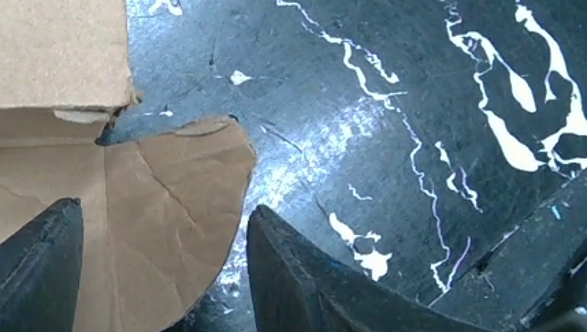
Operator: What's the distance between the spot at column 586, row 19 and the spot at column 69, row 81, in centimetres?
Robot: About 19.3 cm
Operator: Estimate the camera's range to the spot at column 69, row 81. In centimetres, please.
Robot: About 10.6 cm
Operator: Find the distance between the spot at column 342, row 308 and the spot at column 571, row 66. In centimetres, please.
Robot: About 17.7 cm
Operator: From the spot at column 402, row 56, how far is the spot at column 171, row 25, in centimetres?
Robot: About 7.8 cm
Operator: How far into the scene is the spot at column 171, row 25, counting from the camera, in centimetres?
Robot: About 17.8 cm
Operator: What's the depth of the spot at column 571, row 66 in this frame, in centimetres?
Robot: About 22.8 cm
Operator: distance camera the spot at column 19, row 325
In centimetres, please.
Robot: About 8.2 cm
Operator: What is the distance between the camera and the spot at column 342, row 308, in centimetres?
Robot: About 8.5 cm
